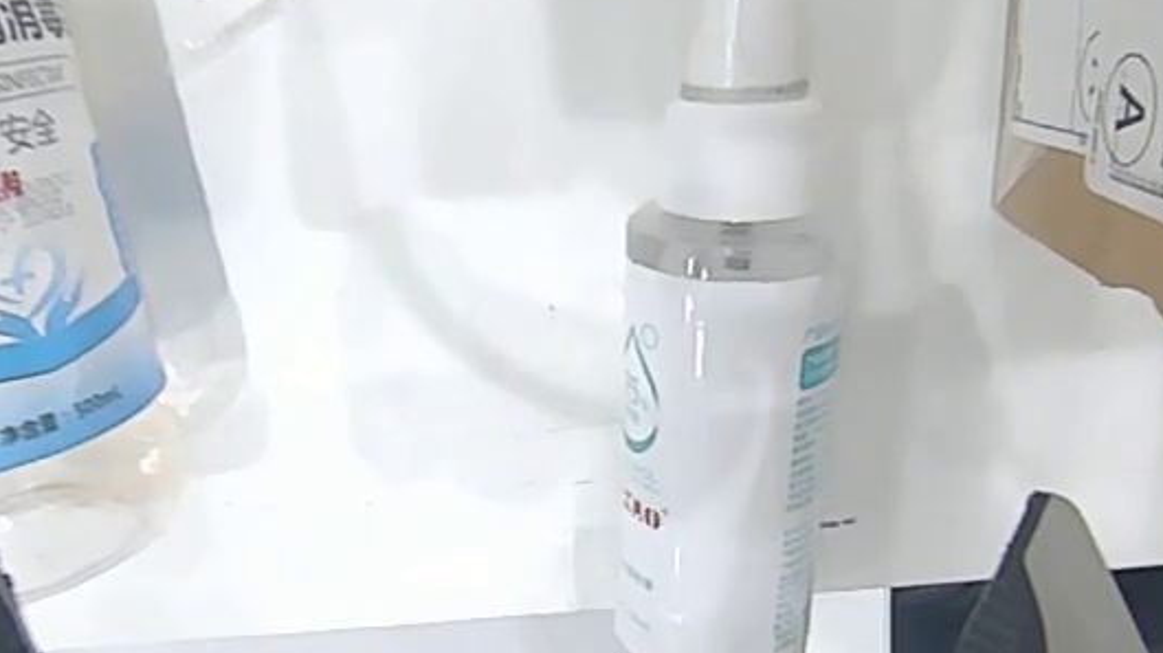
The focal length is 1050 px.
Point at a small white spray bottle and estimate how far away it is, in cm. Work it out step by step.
Pixel: (733, 275)
Opposite edges: (627, 316), (838, 322)
Size in pixels = √((838 - 627)² + (322 - 316)²) = 211 px
True size ≈ 3.6 cm
Distance = focal length · true size / size in pixels = 1050 · 3.6 / 211 = 17.9 cm
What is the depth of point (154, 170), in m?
0.208
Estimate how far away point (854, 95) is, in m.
0.193
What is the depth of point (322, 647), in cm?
100.4
